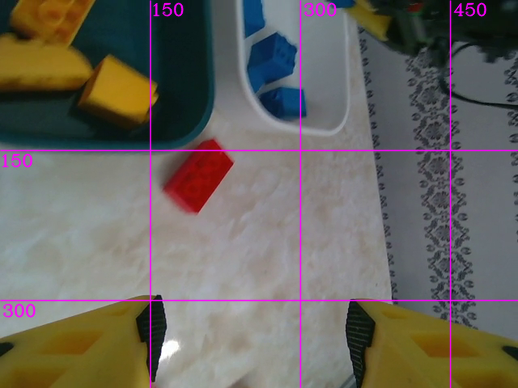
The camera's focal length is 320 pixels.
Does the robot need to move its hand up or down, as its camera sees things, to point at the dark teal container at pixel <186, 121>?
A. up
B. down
A
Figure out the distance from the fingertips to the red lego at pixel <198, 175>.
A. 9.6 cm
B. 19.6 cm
B
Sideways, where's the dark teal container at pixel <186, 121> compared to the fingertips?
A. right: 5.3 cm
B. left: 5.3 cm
B
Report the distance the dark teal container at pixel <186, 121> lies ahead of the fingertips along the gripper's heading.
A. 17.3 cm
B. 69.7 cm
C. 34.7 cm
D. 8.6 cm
A
